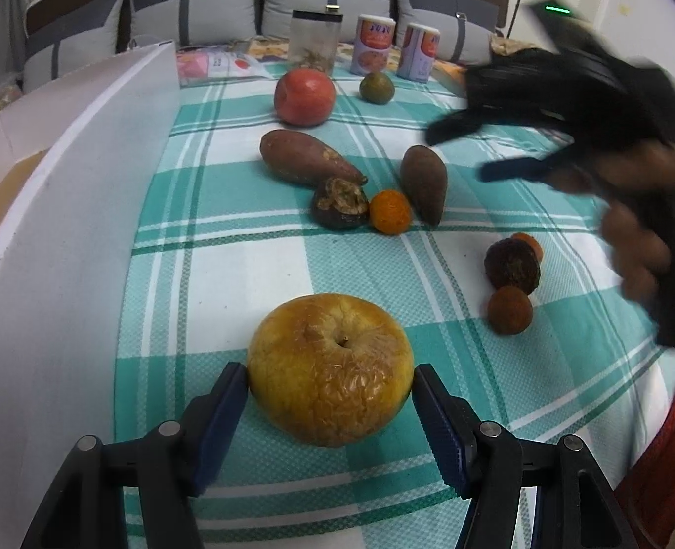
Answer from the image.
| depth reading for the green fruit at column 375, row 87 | 354 mm |
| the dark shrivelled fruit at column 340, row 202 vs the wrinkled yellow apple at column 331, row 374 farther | the dark shrivelled fruit |
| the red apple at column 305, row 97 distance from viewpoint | 269 mm |
